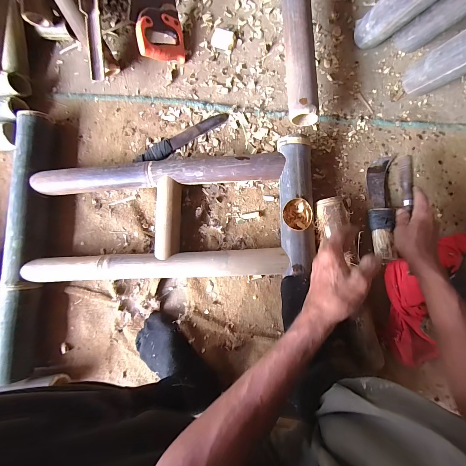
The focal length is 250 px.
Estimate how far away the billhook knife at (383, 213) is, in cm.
56.8
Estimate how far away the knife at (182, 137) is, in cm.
63.7
